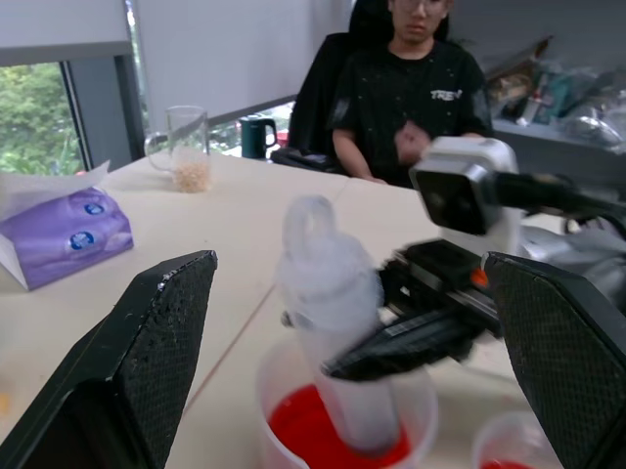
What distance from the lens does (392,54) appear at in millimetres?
1062

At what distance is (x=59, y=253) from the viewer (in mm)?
376

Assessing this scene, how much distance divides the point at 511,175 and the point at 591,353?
132 millimetres

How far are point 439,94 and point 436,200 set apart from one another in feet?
3.165

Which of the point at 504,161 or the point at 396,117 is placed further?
the point at 396,117

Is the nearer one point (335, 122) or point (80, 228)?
point (80, 228)

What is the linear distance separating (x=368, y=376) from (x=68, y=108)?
3.341 ft

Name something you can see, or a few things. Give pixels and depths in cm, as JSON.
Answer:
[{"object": "syringe", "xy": [334, 312], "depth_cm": 15.3}, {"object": "person", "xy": [410, 77], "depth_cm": 105.8}]

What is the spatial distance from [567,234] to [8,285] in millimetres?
480

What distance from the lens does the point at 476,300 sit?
17.8 centimetres

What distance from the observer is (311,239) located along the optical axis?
156 mm

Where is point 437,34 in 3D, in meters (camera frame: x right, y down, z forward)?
(0.358, -0.591, 1.113)

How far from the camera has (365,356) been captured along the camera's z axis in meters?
0.157

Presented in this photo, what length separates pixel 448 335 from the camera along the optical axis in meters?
0.171

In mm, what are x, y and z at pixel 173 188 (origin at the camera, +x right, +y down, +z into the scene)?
(-225, -78, 614)

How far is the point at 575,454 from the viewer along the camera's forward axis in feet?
0.221

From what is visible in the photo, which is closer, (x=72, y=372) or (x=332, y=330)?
(x=72, y=372)

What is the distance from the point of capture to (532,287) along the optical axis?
0.262 feet
